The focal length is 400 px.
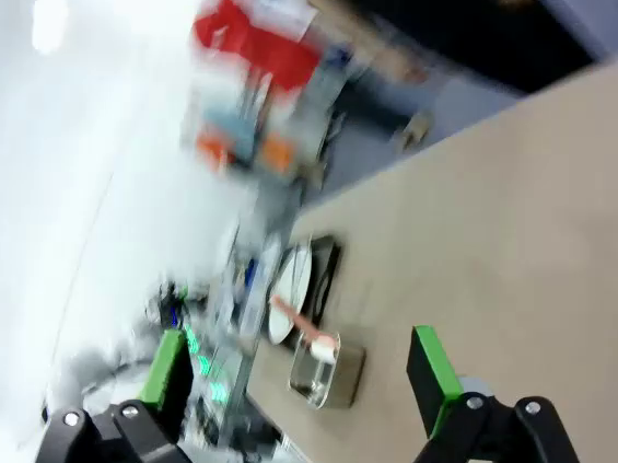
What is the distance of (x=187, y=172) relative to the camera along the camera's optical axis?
14.894 ft

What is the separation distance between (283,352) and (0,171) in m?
4.755

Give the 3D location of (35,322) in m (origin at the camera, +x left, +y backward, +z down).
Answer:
(3.342, -3.943, 1.112)

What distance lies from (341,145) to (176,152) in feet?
6.355

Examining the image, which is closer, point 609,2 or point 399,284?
point 399,284

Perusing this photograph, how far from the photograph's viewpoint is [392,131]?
2665 mm

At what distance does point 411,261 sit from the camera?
0.609m

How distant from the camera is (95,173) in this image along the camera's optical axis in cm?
414.7

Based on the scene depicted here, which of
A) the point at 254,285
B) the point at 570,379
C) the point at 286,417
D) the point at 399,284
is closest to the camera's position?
the point at 570,379

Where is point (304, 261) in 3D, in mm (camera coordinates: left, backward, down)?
(11, -1030, 77)

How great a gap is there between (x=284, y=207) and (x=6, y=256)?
11.971ft

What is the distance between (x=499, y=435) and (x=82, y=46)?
16.736 feet

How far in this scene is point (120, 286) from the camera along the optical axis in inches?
172.83

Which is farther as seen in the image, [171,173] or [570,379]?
[171,173]

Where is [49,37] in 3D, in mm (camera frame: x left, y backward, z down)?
(3115, -3623, -2329)

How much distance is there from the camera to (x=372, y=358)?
60.8 centimetres

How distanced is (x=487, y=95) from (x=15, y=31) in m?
5.104

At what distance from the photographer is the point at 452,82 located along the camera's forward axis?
2466 mm

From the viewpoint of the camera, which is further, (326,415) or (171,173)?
(171,173)

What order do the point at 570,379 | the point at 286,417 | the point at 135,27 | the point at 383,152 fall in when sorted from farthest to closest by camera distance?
the point at 135,27 → the point at 383,152 → the point at 286,417 → the point at 570,379

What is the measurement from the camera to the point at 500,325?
39.3cm

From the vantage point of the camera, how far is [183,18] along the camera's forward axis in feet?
12.741

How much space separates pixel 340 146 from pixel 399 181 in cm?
361.4
